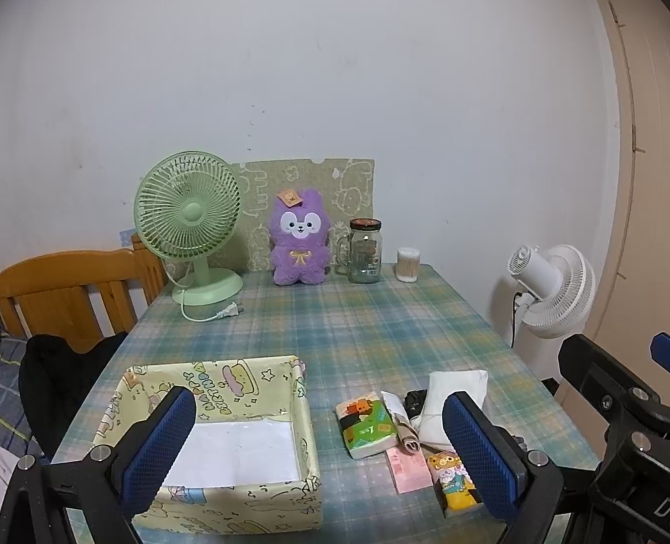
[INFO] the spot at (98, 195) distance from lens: 62.2 centimeters
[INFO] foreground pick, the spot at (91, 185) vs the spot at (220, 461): the spot at (220, 461)
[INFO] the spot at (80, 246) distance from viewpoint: 65.5 centimeters
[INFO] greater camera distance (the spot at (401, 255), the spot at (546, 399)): the spot at (401, 255)
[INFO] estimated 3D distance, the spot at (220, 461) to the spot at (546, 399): 44.3 centimeters
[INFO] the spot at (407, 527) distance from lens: 20.2 centimeters
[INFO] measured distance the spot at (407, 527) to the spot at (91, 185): 96.0 centimeters
